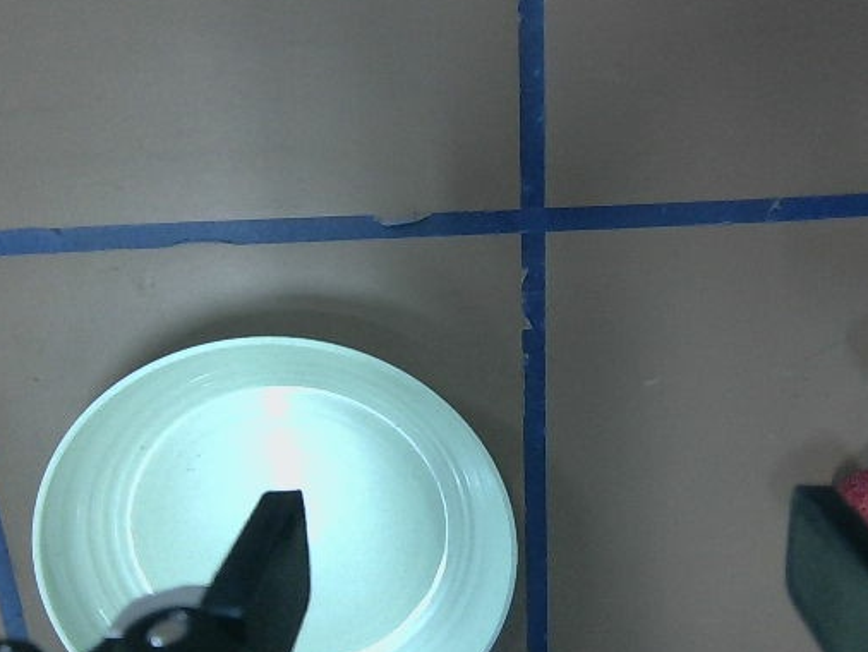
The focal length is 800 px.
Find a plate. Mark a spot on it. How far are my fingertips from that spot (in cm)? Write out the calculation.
Where the fingertips would meet: at (546, 510), depth ≈ 15.9 cm
Plate: at (153, 484), depth ≈ 33.9 cm
Ahead = object depth - fingertip depth = 33.9 - 15.9 = 18.0 cm
Right of the fingertips ≈ -15.3 cm
Down from the fingertips ≈ 3.3 cm
Total distance = sqrt(ahead^2 + right^2 + down^2) = sqrt(18.0^2 + (-15.3)^2 + 3.3^2) = 23.9 cm
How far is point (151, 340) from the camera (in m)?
0.329
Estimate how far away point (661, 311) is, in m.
0.339
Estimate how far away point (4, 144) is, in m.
0.304
